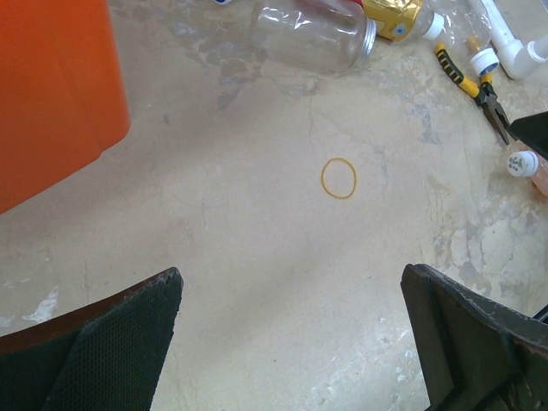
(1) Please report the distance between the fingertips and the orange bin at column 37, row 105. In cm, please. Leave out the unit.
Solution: 20.3
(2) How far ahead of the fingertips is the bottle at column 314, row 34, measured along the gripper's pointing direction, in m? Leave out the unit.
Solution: 0.336
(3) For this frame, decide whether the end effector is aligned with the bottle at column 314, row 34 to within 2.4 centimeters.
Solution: no
